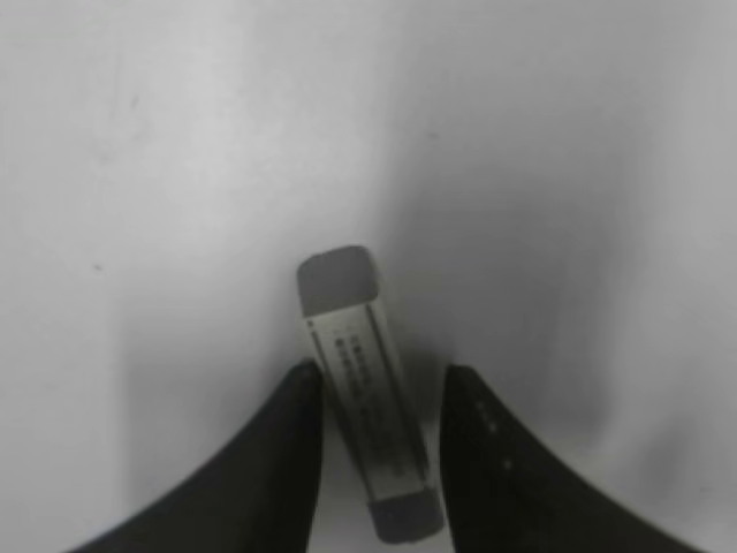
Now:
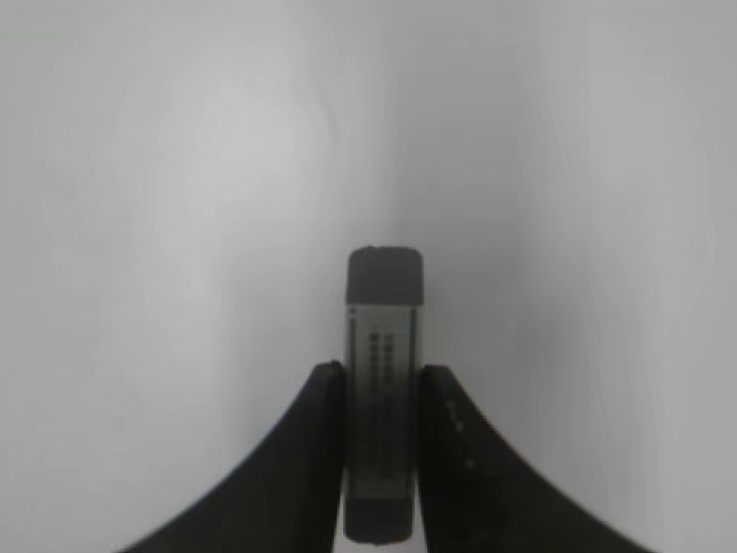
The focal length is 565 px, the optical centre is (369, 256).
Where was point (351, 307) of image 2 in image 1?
moved
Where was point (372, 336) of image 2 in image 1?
moved
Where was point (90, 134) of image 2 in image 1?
out of view
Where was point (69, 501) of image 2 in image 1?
[4, 303]
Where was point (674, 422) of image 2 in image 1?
out of view
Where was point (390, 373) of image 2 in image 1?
moved
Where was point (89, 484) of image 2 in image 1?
[39, 282]
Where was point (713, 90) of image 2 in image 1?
out of view
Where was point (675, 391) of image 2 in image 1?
out of view
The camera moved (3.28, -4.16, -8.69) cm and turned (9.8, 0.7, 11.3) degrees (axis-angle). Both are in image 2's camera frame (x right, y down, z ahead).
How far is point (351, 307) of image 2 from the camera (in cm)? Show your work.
Match in image 1: it moved, so can't triangulate
Depth by eye ≈ 10.9 cm
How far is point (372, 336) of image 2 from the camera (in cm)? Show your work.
Match in image 1: it moved, so can't triangulate
Depth by eye ≈ 11.0 cm
